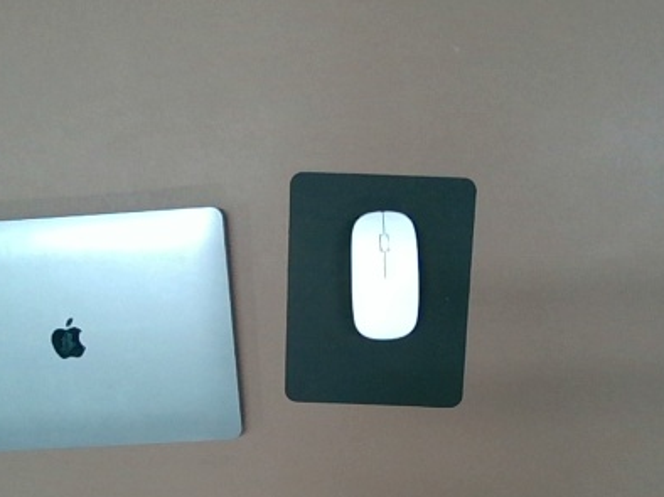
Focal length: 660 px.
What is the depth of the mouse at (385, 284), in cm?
57.7
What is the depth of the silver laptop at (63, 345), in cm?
60.8
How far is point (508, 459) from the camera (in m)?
0.619
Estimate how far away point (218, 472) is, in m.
0.620
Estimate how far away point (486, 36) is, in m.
0.557
